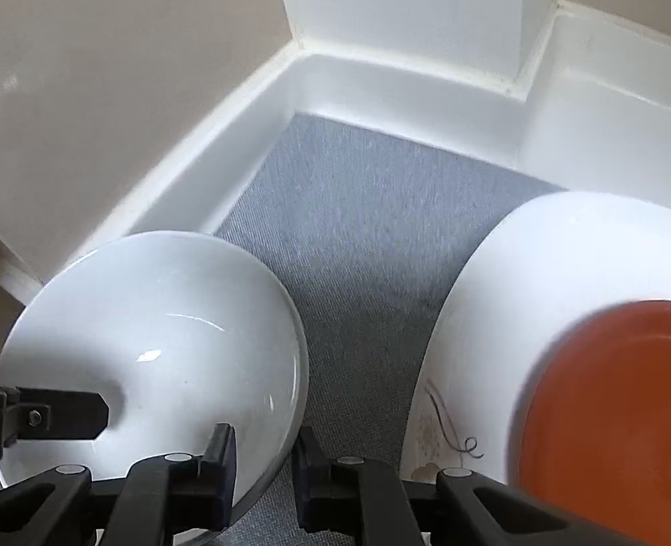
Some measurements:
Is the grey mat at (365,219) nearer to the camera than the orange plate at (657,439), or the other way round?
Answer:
It's the orange plate.
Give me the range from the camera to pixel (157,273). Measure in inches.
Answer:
About 6.5 in from the camera.
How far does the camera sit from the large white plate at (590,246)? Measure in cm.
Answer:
20.5 cm, roughly.
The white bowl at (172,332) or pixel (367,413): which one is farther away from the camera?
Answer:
I think pixel (367,413).
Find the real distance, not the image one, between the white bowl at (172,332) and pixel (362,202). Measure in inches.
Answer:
About 5.2 in apart.
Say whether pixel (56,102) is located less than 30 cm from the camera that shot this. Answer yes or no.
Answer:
Yes.
